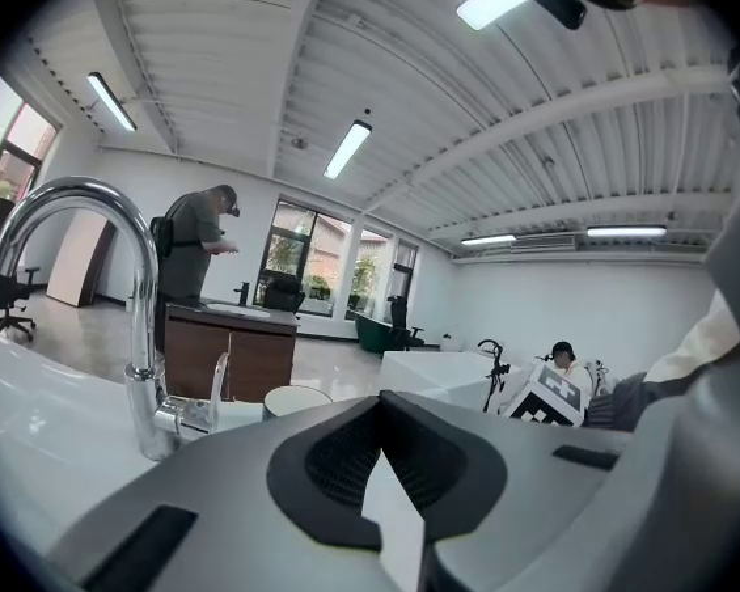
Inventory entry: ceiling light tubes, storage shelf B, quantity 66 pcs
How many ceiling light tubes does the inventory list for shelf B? The inventory lists 66 pcs of ceiling light tubes on shelf B.
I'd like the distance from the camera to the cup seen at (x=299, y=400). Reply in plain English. The cup seen at (x=299, y=400) sits 19 cm from the camera.
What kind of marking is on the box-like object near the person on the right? It has a bold, blocky black-and-white pattern.
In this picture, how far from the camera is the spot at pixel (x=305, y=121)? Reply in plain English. The distance from the camera to the spot at pixel (x=305, y=121) is 170 cm.
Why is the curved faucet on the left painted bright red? It isn't red; it's shiny chrome.
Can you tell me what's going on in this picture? A wide-angle view from behind a grey gripper shows a bright white room with a chrome faucet in front, one person standing at a brown cabinet and another person lower down on the right.
